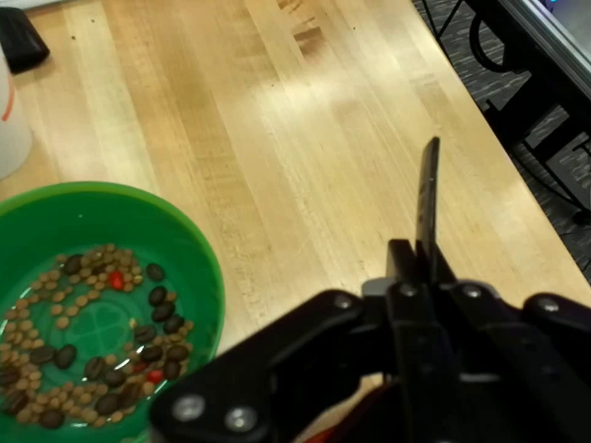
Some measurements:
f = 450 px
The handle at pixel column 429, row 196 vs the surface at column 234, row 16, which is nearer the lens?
The handle at pixel column 429, row 196
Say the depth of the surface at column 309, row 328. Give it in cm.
11cm
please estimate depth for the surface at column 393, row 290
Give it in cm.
12cm
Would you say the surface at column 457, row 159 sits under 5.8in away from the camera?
No
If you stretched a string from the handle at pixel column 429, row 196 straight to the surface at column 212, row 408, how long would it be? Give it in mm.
99mm
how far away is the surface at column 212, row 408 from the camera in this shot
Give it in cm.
8cm
